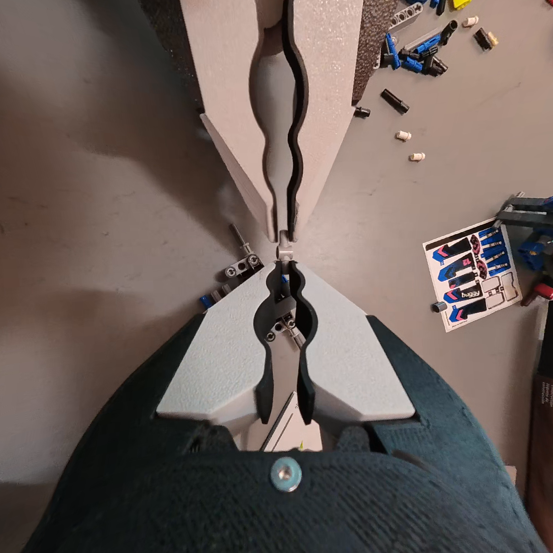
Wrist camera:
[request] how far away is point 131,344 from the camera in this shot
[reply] 7.1 inches
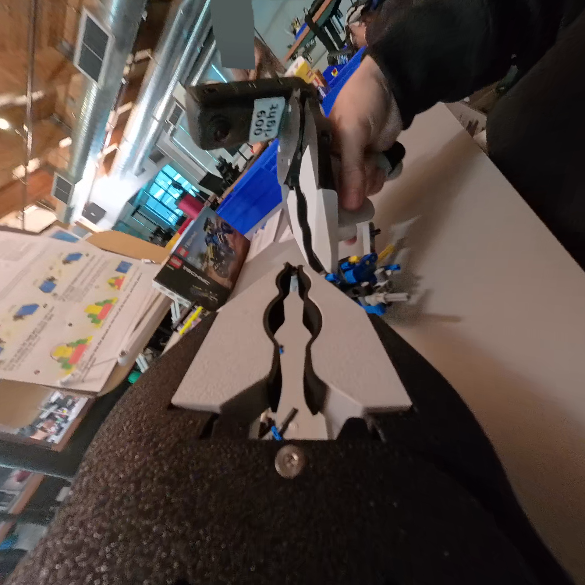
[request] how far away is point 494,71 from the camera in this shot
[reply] 8.1 inches
